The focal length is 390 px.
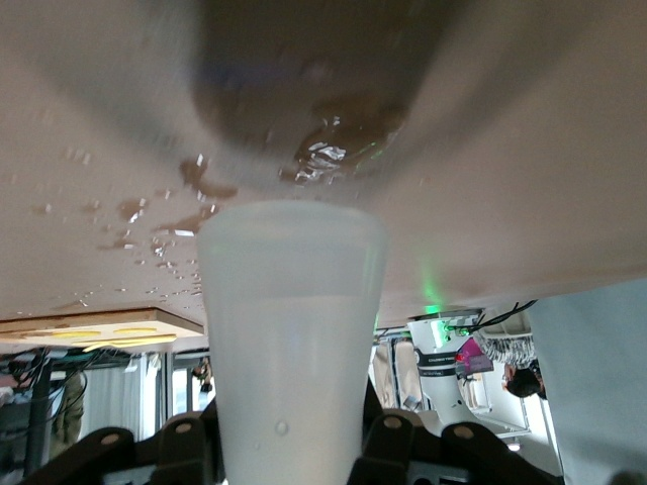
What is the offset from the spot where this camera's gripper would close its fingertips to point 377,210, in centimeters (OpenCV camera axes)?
(4.1, -7.9, 6.8)

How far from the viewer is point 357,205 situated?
0.722 feet

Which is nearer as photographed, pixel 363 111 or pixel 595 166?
pixel 363 111

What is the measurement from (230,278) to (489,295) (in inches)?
31.81

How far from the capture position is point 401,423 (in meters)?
0.11

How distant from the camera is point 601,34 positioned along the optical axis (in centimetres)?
10.9

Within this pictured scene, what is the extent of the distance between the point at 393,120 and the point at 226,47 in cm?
6.4

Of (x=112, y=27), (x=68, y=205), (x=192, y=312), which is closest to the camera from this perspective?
(x=112, y=27)

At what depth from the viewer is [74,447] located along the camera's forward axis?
0.334ft

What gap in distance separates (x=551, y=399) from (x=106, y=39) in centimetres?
230.3

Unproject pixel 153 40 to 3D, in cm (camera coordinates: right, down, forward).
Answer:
(-4.2, -5.0, 9.5)

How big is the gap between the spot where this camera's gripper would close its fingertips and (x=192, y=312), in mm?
466

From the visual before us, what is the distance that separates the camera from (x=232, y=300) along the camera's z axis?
0.389 feet

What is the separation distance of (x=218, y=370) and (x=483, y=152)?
0.459ft

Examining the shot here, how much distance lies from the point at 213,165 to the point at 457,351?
1.21m

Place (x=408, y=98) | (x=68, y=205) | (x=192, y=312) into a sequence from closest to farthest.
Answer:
1. (x=408, y=98)
2. (x=68, y=205)
3. (x=192, y=312)

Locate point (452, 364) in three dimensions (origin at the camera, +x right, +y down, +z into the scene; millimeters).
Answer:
(387, 368, 1193)

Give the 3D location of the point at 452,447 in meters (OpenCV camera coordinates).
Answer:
(0.034, 0.054, 0.104)

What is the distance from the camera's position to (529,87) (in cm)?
12.9

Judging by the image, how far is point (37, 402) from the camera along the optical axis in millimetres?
1066

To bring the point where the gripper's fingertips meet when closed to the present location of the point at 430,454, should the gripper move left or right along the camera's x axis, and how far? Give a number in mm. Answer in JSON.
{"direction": "right", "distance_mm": 40}

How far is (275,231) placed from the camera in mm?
117

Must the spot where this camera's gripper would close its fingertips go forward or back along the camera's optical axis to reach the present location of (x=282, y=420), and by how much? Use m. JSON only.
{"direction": "back", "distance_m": 0.049}

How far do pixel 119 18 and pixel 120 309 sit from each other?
1.564 ft

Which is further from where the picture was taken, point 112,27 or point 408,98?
point 408,98

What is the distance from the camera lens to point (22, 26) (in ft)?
0.29

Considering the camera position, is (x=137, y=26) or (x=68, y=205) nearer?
(x=137, y=26)
